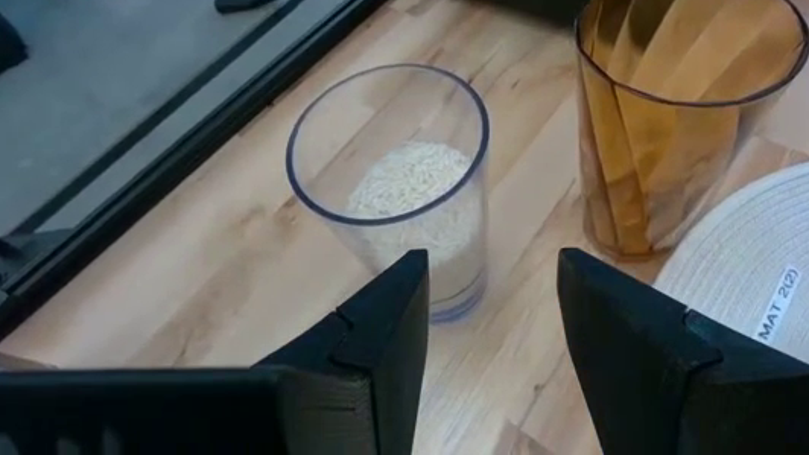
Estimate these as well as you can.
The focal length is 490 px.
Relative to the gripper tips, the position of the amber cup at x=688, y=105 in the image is higher.
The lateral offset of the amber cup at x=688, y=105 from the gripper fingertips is 8 cm to the right.
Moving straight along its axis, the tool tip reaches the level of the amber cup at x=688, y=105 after 9 cm.
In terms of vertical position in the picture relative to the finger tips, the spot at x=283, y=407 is further down.
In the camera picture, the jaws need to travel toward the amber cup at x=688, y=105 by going up.
